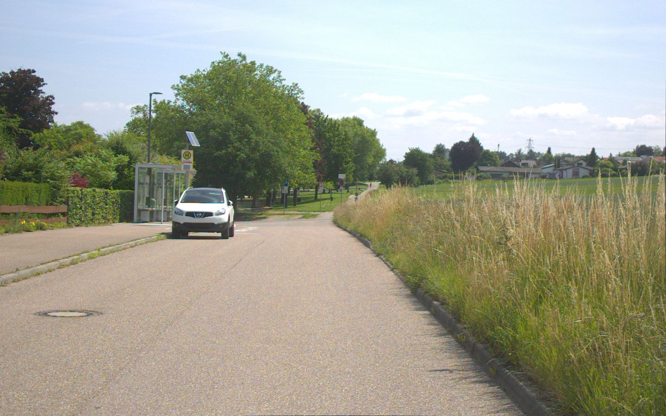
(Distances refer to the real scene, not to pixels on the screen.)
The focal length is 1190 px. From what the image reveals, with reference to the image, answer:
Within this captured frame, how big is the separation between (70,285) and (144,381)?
353 inches

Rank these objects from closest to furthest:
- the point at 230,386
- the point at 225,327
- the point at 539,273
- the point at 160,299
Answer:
the point at 230,386 < the point at 539,273 < the point at 225,327 < the point at 160,299

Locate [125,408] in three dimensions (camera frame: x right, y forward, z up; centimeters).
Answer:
(-142, 821, -141)

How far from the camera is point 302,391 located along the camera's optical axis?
29.2 feet

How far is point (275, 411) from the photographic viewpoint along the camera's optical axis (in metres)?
8.15

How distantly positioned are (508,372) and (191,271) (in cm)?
1239

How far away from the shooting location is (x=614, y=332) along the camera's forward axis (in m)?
7.00

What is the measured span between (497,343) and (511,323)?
77 cm

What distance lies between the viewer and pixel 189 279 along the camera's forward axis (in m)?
19.4

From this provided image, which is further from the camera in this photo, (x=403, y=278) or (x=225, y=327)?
(x=403, y=278)

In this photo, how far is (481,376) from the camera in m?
9.74

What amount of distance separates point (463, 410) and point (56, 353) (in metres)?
4.30

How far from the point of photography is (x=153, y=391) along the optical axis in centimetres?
883

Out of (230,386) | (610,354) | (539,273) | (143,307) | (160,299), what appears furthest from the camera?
(160,299)

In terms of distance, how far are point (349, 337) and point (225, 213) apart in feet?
82.4

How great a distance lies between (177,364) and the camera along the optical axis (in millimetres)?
10255

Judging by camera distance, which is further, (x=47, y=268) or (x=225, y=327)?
(x=47, y=268)

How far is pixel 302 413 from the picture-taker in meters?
8.06

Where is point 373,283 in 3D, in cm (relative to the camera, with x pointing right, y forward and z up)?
(69, 1918, -127)

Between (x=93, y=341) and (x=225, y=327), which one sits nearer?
(x=93, y=341)

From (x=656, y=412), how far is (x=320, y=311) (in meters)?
9.23

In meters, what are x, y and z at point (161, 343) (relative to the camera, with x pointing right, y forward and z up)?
(-1.64, 11.51, -1.34)

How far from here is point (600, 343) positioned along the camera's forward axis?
7.46 m
